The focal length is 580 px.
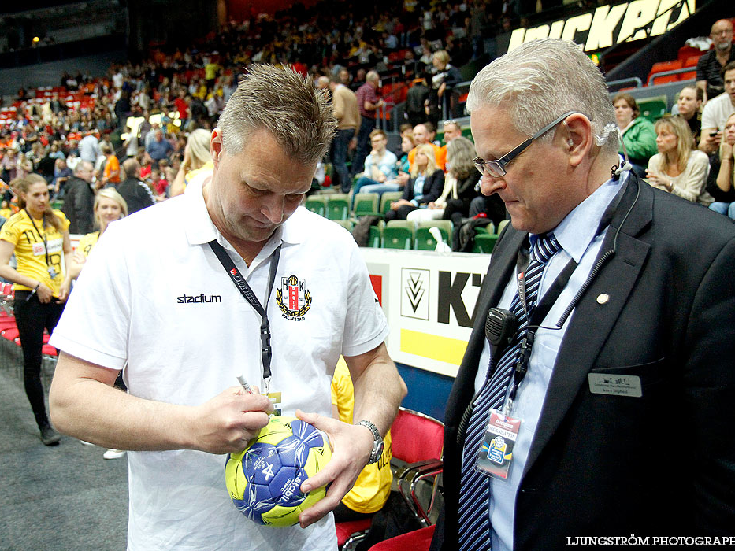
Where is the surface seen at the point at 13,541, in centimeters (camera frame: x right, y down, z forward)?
(-197, 149, 325)

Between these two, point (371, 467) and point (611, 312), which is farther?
point (371, 467)

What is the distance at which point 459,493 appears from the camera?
147 cm

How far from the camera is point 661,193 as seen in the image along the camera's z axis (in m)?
1.30

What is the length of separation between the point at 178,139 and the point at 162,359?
14205mm

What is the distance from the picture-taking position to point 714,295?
1.08 meters

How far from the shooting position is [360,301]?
4.84ft

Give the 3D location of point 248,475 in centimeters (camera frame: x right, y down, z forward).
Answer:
(-23, 39, 113)

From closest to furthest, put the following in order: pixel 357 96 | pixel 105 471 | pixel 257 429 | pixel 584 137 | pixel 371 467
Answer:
pixel 257 429 → pixel 584 137 → pixel 371 467 → pixel 105 471 → pixel 357 96

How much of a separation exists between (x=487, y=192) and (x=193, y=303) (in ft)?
2.40

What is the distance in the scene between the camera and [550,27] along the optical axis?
1069 cm

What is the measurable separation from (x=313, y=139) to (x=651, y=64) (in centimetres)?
1035

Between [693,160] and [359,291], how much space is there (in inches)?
154

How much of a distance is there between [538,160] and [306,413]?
2.46ft

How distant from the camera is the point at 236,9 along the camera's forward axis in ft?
83.8

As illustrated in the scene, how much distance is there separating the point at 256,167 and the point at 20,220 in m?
4.34

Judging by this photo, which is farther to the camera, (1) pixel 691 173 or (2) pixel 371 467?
(1) pixel 691 173

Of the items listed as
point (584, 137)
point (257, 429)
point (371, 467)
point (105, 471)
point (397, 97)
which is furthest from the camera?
point (397, 97)

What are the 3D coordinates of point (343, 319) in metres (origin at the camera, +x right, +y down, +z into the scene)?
(-0.06, 0.11, 1.43)

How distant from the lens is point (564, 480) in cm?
120

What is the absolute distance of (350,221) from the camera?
7562mm

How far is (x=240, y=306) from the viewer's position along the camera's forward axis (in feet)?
4.20
